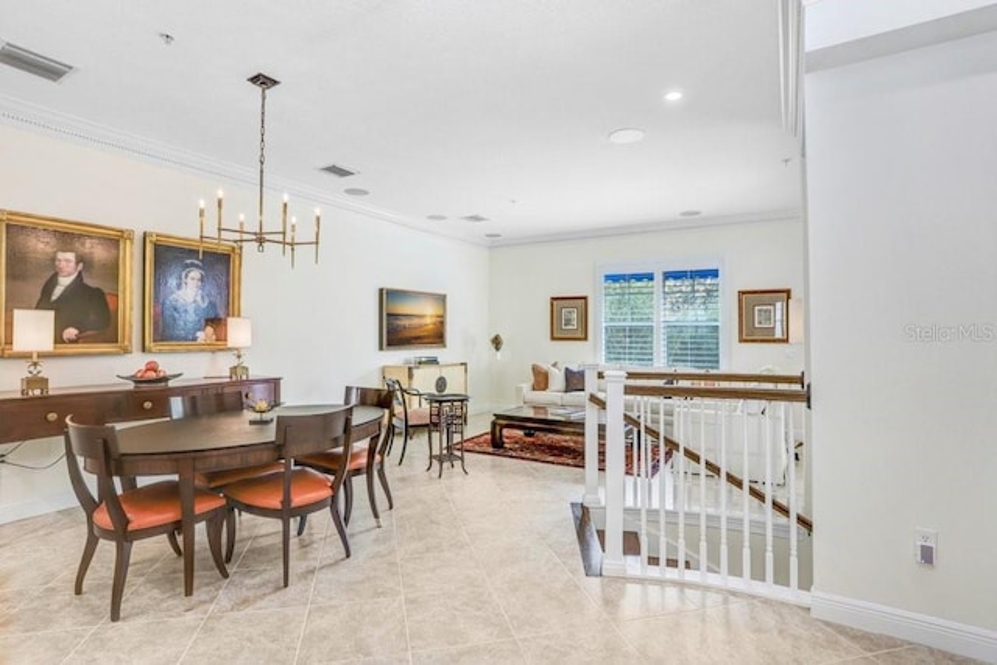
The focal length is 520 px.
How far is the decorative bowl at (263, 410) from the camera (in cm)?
313.3
